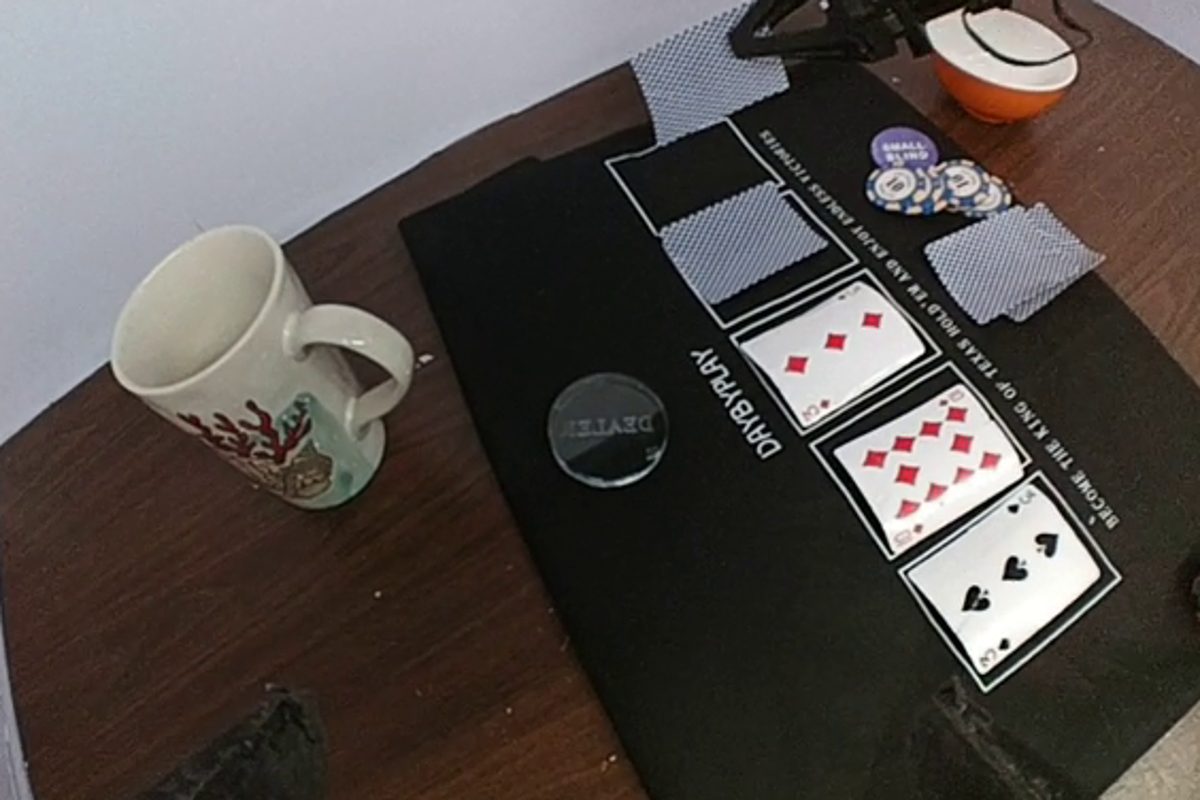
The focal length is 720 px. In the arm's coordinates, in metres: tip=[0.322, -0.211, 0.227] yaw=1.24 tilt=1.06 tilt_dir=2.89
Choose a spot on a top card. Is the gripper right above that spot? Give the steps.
Top card: pixel (824, 356)
Spot straight below the gripper: (690, 793)
Offset right in the image ≈ 0.079 m
Offset up in the image ≈ 0.209 m
Image right, in the arm's axes = (cos(yaw), sin(yaw)) = (cos(1.24), sin(1.24)) = (0.325, 0.946)
Image up, in the arm's axes = (-sin(yaw), cos(yaw)) = (-0.946, 0.325)
Move = offset right × image right + offset up × image up = 0.079 × (0.325, 0.946) + 0.209 × (-0.946, 0.325) = (-0.172, 0.143) m
Goal = tip + move = (0.322, -0.211) + (-0.172, 0.143) = (0.150, -0.068) m
Length of the move = √((-0.172)² + 0.143²) = 0.224 m
Lined up (within 0.02 m)? 0.224 ≥ 0.02, so no
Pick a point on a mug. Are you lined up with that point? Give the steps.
Mug: pixel (294, 428)
Spot straight below the gripper: (690, 793)
Offset right in the image ≈ -0.166 m
Offset up in the image ≈ 0.143 m
Image right, in the arm's axes = (cos(yaw), sin(yaw)) = (cos(1.24), sin(1.24)) = (0.325, 0.946)
Image up, in the arm's axes = (-sin(yaw), cos(yaw)) = (-0.946, 0.325)
Move = offset right × image right + offset up × image up = -0.166 × (0.325, 0.946) + 0.143 × (-0.946, 0.325) = (-0.189, -0.111) m
Goal = tip + move = (0.322, -0.211) + (-0.189, -0.111) = (0.133, -0.322) m
Length of the move = √((-0.189)² + (-0.111)²) = 0.219 m
Lined up (within 0.02 m)? 0.219 ≥ 0.02, so no
